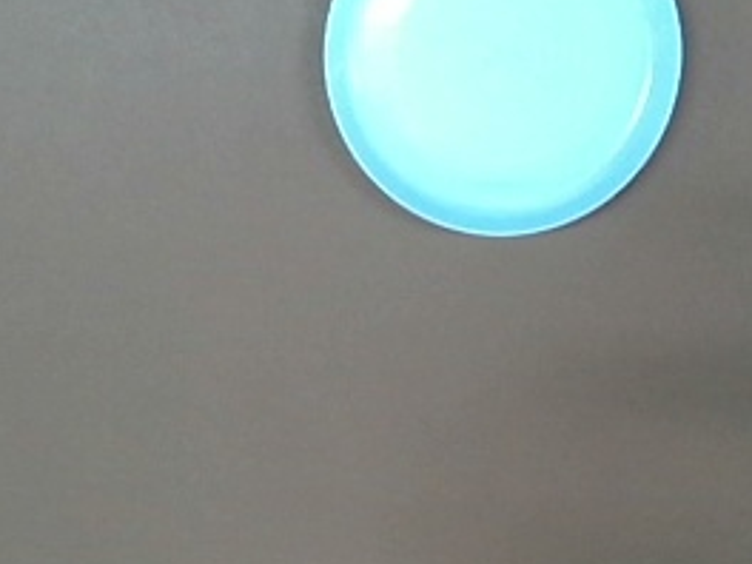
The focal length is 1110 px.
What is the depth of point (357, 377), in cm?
63.2
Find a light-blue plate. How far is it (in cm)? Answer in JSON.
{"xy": [505, 58], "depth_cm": 58.5}
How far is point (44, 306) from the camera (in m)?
0.631
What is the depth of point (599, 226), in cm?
60.8
